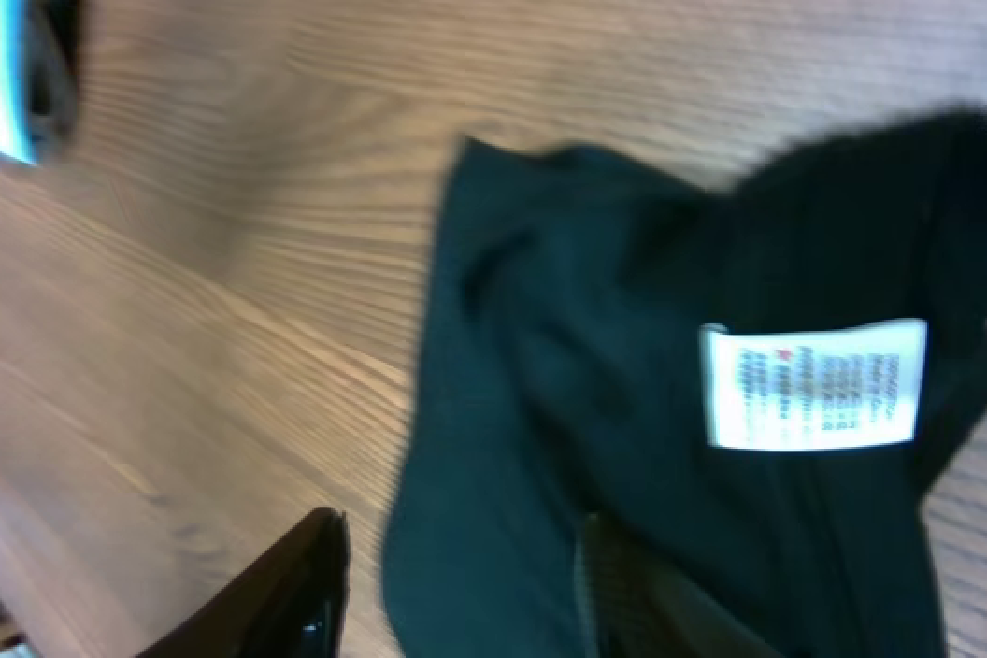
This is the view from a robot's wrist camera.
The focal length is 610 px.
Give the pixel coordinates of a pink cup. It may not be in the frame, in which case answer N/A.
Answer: N/A
